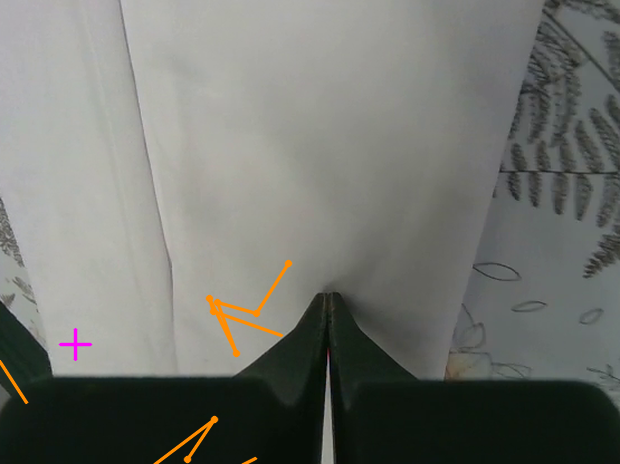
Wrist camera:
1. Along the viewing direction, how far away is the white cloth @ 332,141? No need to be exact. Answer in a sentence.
The white cloth @ 332,141 sits 0.13 m from the camera.
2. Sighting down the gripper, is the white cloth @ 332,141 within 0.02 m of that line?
No
